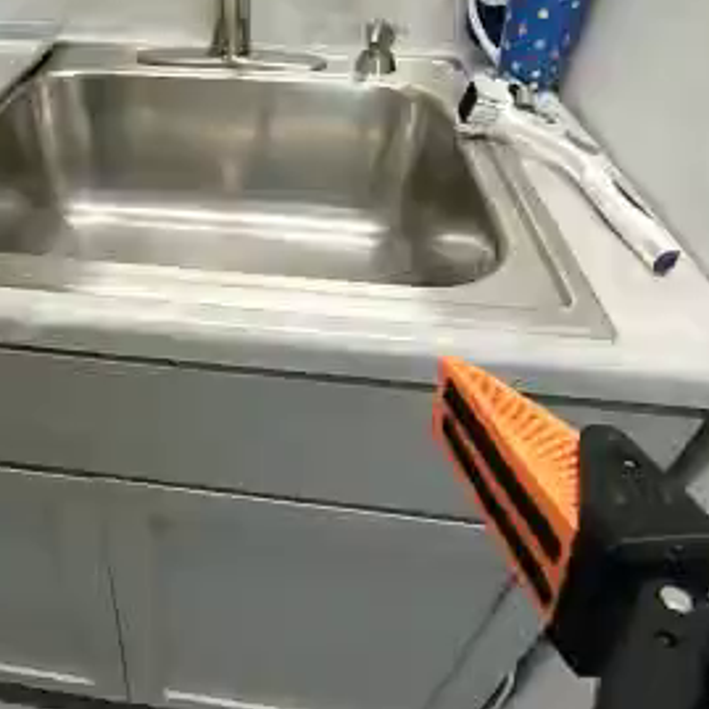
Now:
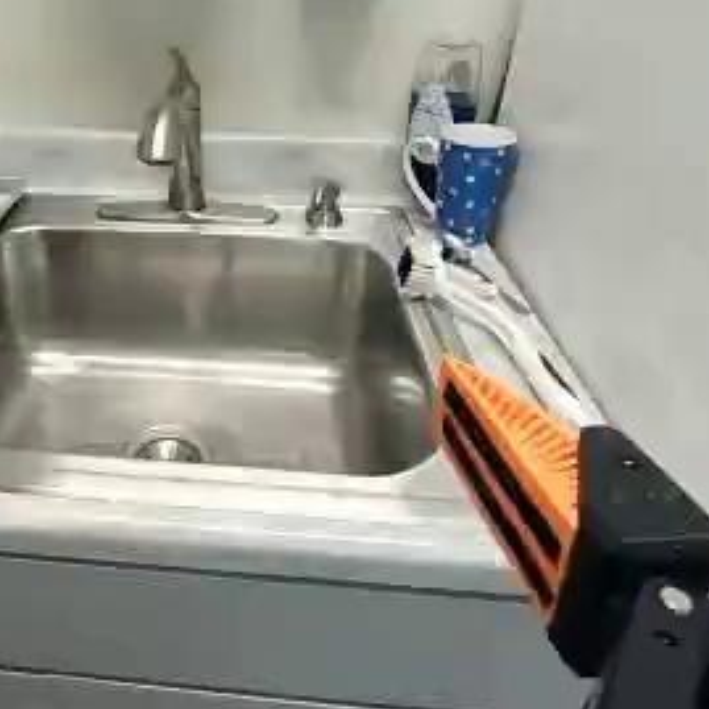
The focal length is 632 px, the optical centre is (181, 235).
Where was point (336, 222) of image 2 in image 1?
[389, 70]
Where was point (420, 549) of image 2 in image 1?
[480, 349]
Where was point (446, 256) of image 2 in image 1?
[513, 93]
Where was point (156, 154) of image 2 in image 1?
out of view
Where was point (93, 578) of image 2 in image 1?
[143, 377]
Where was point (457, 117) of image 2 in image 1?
out of view
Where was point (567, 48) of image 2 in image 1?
out of view
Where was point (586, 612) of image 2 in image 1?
on the gripper
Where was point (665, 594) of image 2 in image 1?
on the gripper
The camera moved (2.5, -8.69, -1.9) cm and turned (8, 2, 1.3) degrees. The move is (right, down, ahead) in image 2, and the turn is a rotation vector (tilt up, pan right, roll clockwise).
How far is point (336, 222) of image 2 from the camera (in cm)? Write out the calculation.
In image 1: (389, 70)
Lens distortion: small
Corrected for the turn = (389, 70) rotated by (-8, -2, -1.3) degrees = (357, 159)
Shift in y = 159 − 222 = -63 px
Pixels from centre = 159 − 235 = -76 px
Depth = (focal length × move down − pixels from centre × move ahead) ÷ shift = (632 × (-8.69) − (-76) × (-1.9)) ÷ (-63) = (-5492.08 − 144.4) ÷ (-63) = -5636.48 ÷ (-63) = 89.5 cm
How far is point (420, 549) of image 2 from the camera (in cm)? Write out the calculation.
In image 1: (480, 349)
Lens distortion: small
Corrected for the turn = (480, 349) rotated by (-8, -2, -1.3) degrees = (467, 434)
Shift in y = 434 − 549 = -115 px
Pixels from centre = 434 − 235 = 199 px
Depth = (focal length × move down − pixels from centre × move ahead) ÷ shift = (632 × (-8.69) − 199 × (-1.9)) ÷ (-115) = (-5492.08 − (-378.1)) ÷ (-115) = -5113.98 ÷ (-115) = 44.5 cm
